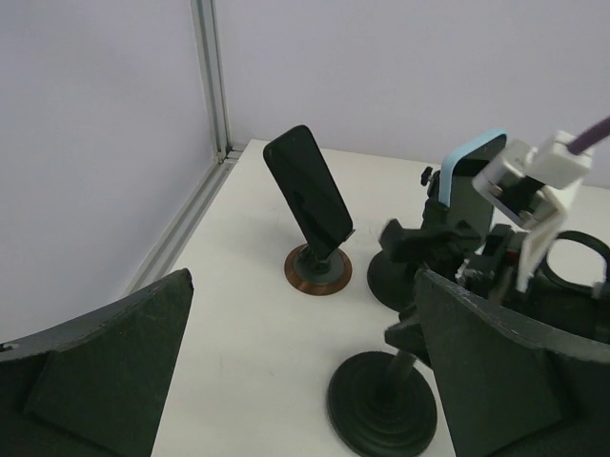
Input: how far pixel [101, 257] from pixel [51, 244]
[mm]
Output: 87
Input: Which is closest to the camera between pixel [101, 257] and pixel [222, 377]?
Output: pixel [222, 377]
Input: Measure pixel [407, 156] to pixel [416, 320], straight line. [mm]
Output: 522
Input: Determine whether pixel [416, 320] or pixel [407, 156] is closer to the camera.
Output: pixel [416, 320]
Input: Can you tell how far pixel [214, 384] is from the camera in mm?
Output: 401
